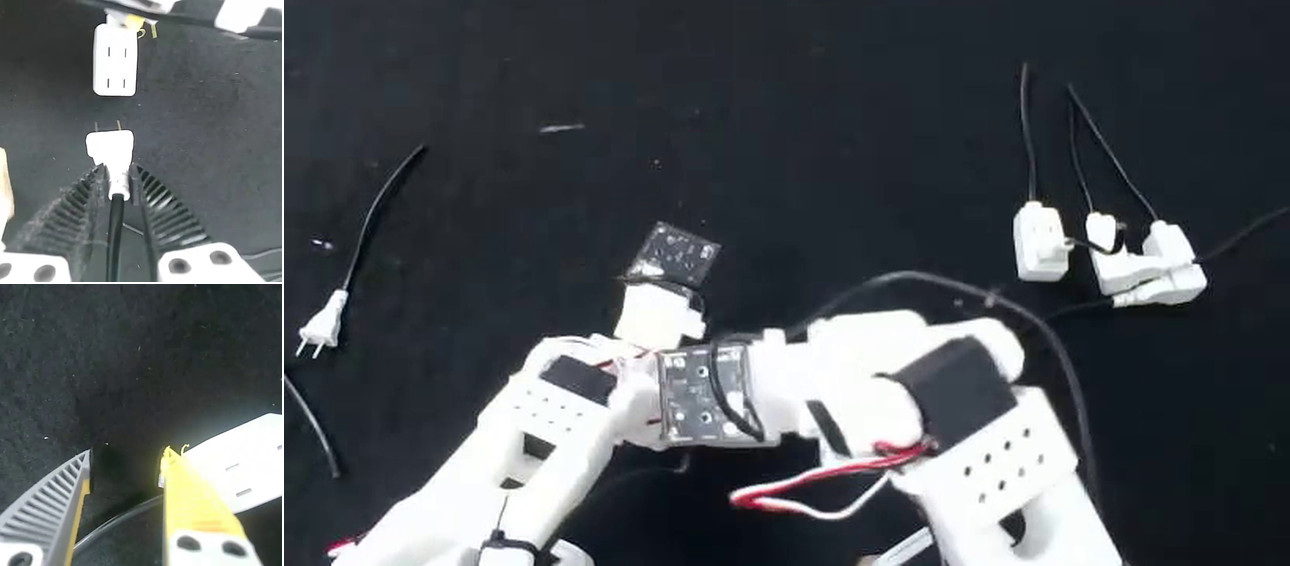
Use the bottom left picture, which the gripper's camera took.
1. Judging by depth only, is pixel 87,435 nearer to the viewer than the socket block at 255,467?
No.
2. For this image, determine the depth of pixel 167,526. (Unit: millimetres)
Somewhere near 80 mm.
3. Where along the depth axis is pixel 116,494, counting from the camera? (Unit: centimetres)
Pixel 116,494 sits about 13.5 cm away.
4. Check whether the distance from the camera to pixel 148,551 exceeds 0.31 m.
No.
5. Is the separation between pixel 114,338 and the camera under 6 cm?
No.
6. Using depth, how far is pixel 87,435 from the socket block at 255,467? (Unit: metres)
Estimated: 0.075 m.
